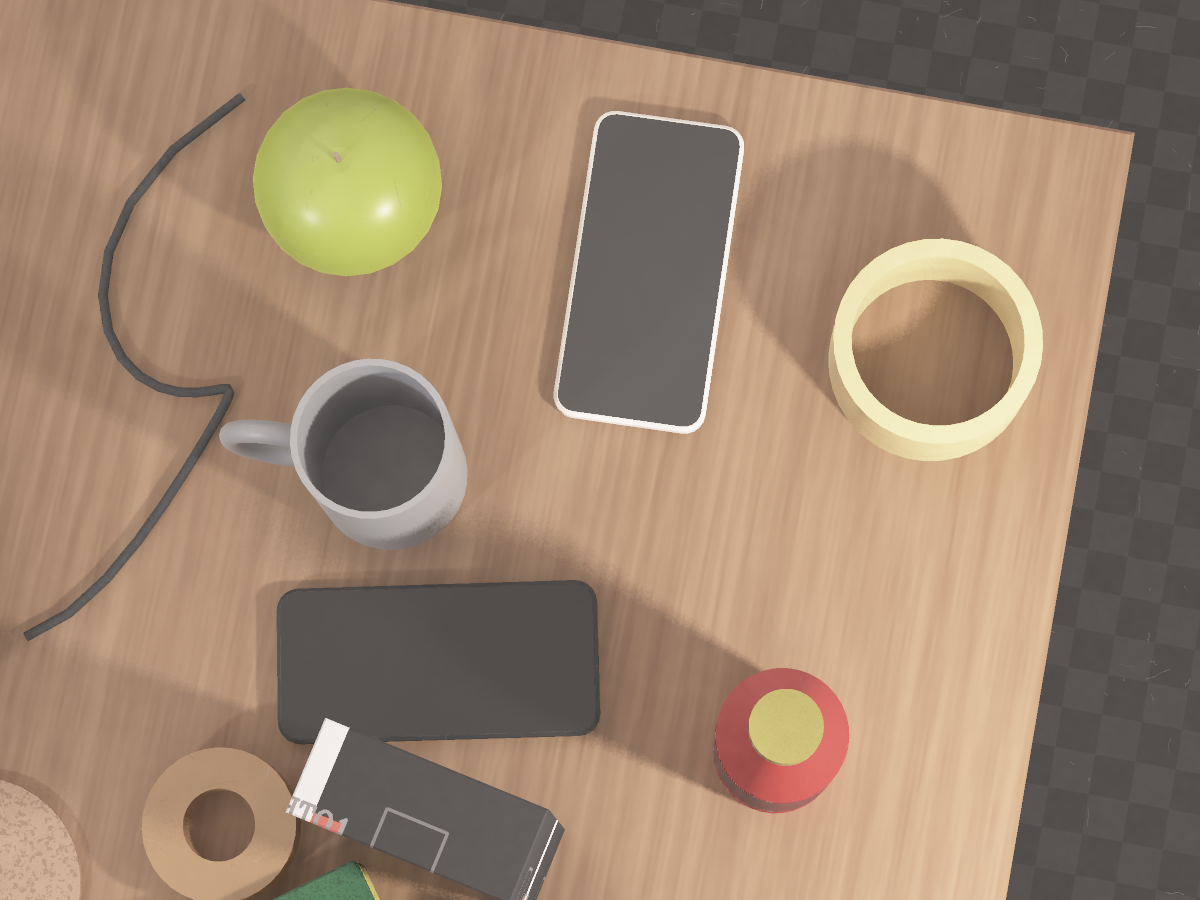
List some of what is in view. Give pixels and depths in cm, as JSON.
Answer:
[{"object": "phone", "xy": [649, 272], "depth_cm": 142.4}]

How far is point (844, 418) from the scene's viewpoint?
141.9 centimetres

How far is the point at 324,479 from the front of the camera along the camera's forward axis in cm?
141.7

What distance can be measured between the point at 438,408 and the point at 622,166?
17.0 cm

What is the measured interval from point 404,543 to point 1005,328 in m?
0.29

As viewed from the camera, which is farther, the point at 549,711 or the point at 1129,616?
the point at 1129,616

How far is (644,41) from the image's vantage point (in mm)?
2263

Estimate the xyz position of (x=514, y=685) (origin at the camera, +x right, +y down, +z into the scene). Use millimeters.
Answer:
(-38, 105, 1395)

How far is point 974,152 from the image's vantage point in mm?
1438

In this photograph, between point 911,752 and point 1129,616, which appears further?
point 1129,616

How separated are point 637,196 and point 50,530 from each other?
0.31 metres

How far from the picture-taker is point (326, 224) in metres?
1.37

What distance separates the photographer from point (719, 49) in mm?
2260

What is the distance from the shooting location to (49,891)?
1.39 meters

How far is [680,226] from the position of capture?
56.20 inches

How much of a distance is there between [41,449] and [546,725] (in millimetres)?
264

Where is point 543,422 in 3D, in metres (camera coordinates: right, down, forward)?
(-0.026, -0.013, 1.423)
